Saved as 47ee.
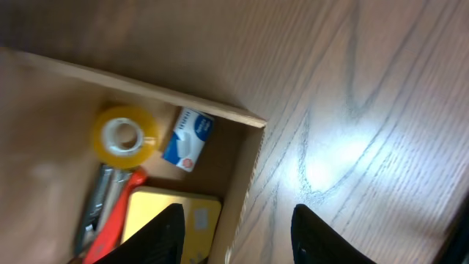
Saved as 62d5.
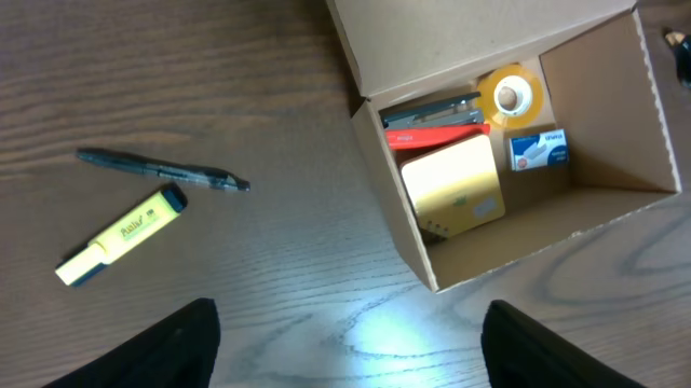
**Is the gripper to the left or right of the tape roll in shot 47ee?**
right

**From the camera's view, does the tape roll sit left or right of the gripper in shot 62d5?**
right

